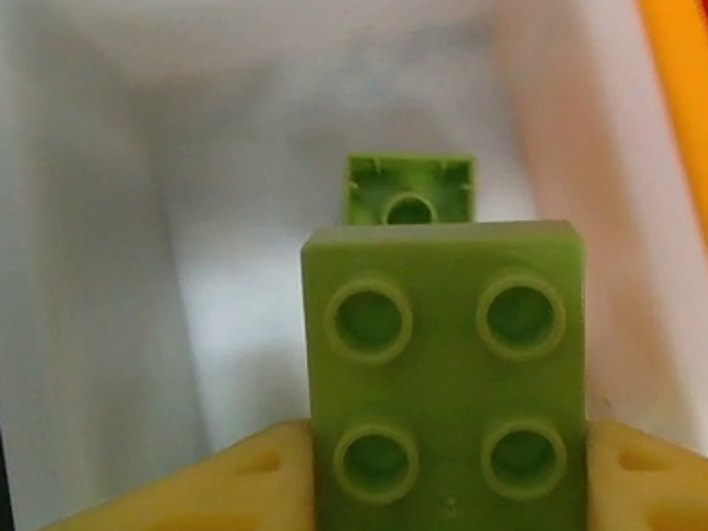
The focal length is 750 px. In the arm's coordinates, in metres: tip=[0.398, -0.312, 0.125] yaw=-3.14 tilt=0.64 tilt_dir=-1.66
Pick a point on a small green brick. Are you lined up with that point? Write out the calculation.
Small green brick: at (413, 190)
Spot straight below the gripper: (450, 462)
Offset right in the image ≈ -0.002 m
Offset up in the image ≈ 0.049 m
Image right, in the arm's axes = (cos(yaw), sin(yaw)) = (cos(-3.14), sin(-3.14)) = (-1.000, -0.002)
Image up, in the arm's axes = (-sin(yaw), cos(yaw)) = (0.002, -1.000)
Move = offset right × image right + offset up × image up = -0.002 × (-1.000, -0.002) + 0.049 × (0.002, -1.000) = (0.002, -0.049) m
Target = tip + move = (0.398, -0.312) + (0.002, -0.049) = (0.400, -0.361) m
Length of the move = √(0.002² + (-0.049)²) = 0.049 m
Lined up (within 0.02 m)? 0.049 ≥ 0.02, so no
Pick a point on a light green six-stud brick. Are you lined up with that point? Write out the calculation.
Light green six-stud brick: at (448, 382)
Spot straight below the gripper: (450, 462)
Offset right in the image ≈ -0.001 m
Offset up in the image ≈ 0.011 m
Image right, in the arm's axes = (cos(yaw), sin(yaw)) = (cos(-3.14), sin(-3.14)) = (-1.000, -0.002)
Image up, in the arm's axes = (-sin(yaw), cos(yaw)) = (0.002, -1.000)
Move = offset right × image right + offset up × image up = -0.001 × (-1.000, -0.002) + 0.011 × (0.002, -1.000) = (0.001, -0.011) m
Target = tip + move = (0.398, -0.312) + (0.001, -0.011) = (0.399, -0.323) m
Length of the move = √(0.001² + (-0.011)²) = 0.011 m
Lined up (within 0.02 m)? 0.011 < 0.02, so yes
